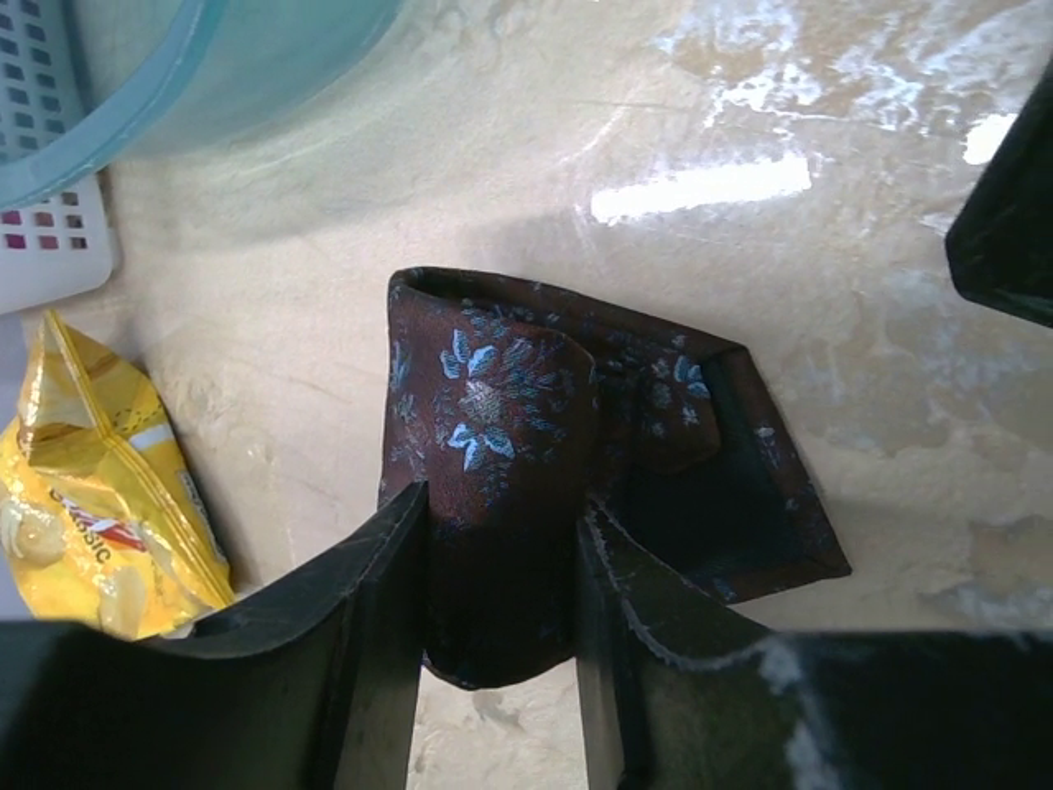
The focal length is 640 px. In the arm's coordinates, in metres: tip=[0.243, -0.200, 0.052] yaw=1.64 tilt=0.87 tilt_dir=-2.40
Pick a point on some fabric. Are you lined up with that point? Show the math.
Fabric: at (538, 399)
Where the gripper would land if it went straight down: (595, 462)
Offset right in the picture ~ 0.023 m, ignoring height (the point only appears left of the landing spot because of the viewpoint)
Offset up in the picture ~ 0.031 m
Picture right, in the arm's axes = (cos(yaw), sin(yaw)) = (cos(1.64), sin(1.64)) = (-0.069, 0.998)
Picture up, in the arm's axes = (-sin(yaw), cos(yaw)) = (-0.998, -0.069)
Move = offset right * picture right + offset up * picture up = 0.023 * (-0.069, 0.998) + 0.031 * (-0.998, -0.069) = (-0.033, 0.021) m
Target = tip + move = (0.243, -0.200) + (-0.033, 0.021) = (0.210, -0.179) m
Length of the move = sqrt((-0.033)**2 + 0.021**2) = 0.039 m
Lined up (within 0.02 m)? 0.039 >= 0.02, so no
